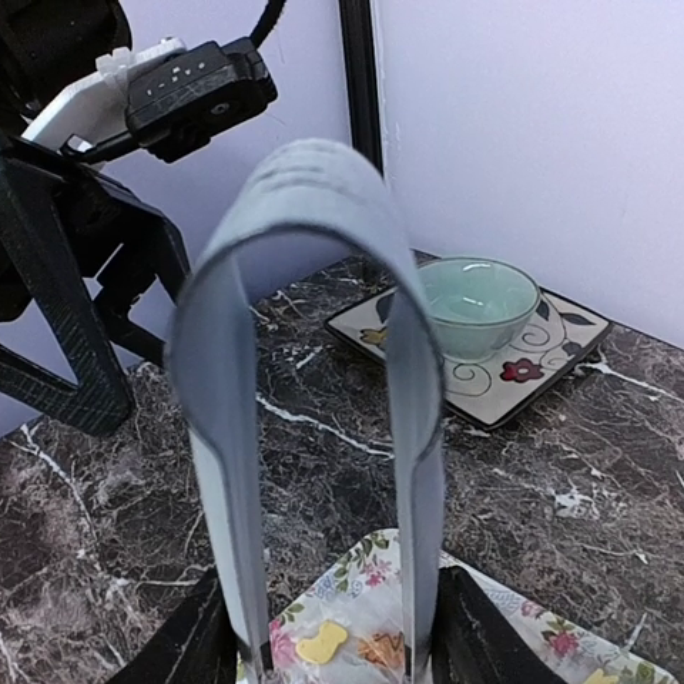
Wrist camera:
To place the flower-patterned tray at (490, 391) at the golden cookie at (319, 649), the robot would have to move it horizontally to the left in the image.
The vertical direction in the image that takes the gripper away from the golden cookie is up.
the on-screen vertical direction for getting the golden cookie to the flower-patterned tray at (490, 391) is up
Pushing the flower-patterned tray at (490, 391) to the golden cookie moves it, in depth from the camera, closer
